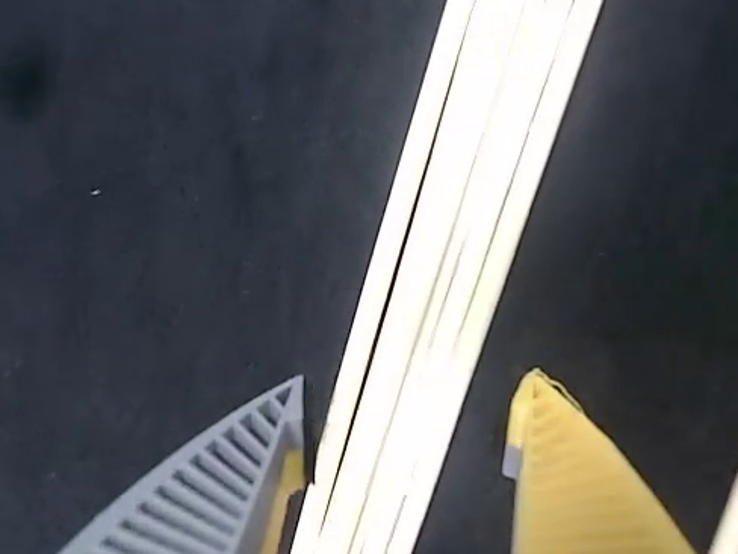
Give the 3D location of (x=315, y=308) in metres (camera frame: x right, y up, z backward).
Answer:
(-0.012, -0.007, -0.155)

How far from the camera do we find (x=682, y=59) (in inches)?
5.58

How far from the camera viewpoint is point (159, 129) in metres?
0.151

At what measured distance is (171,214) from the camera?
15.3 centimetres

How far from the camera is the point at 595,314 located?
0.151 meters

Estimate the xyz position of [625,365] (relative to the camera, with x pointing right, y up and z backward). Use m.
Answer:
(0.056, -0.019, -0.153)

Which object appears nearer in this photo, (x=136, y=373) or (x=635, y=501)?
(x=635, y=501)

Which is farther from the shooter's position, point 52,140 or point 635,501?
point 52,140

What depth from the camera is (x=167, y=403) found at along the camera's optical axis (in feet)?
0.522

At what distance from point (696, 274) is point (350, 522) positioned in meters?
0.096

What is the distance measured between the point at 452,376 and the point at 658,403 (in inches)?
1.79

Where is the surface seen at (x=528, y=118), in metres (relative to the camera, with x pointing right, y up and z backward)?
(0.033, 0.033, -0.146)

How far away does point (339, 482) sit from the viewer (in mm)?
162

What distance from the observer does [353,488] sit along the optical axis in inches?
6.38

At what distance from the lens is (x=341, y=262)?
0.153m

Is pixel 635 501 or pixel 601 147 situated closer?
pixel 635 501

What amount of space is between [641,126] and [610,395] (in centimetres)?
5.8

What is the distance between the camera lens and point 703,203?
0.147 m

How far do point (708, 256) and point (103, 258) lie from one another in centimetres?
13.3

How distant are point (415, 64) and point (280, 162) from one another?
1.39 inches

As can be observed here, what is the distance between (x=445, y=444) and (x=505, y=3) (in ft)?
0.315
